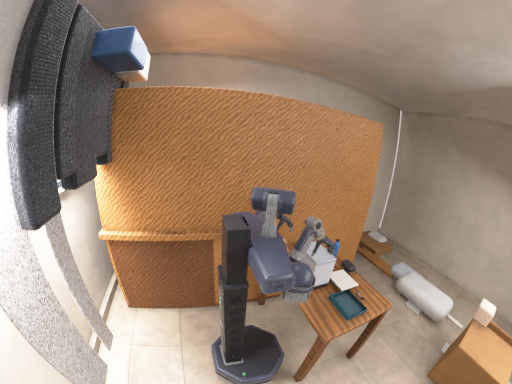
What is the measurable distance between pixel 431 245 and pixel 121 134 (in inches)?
171.79

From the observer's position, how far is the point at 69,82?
0.493 meters

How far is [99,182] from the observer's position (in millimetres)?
1135

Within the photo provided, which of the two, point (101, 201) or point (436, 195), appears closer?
point (101, 201)

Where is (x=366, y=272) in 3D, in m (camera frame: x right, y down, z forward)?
(1.574, 1.146, 2.386)

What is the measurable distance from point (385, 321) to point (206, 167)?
234.0 cm

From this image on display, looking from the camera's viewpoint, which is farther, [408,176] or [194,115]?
[408,176]

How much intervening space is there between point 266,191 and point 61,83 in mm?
1002

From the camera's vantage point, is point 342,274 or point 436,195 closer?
point 342,274

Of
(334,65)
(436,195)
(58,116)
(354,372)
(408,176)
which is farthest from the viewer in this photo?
(408,176)

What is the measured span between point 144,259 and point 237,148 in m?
1.170

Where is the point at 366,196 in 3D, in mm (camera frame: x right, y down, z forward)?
(1185, 48, 1919)

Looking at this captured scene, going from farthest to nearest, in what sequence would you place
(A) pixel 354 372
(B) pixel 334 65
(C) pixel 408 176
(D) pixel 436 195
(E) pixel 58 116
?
(C) pixel 408 176, (D) pixel 436 195, (B) pixel 334 65, (A) pixel 354 372, (E) pixel 58 116

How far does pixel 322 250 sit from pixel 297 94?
6.232ft

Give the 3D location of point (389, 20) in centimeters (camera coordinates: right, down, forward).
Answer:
(85.0, -109.3, 72.6)

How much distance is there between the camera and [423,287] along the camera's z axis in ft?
5.403

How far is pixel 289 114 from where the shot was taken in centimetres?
141.4

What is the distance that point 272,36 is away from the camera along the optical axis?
135.5cm

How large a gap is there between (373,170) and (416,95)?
4.760 ft

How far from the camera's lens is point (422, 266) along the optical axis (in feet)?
7.794

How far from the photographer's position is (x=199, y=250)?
1.528 meters

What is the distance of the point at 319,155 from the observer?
62.74 inches

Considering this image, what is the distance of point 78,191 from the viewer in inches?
47.58
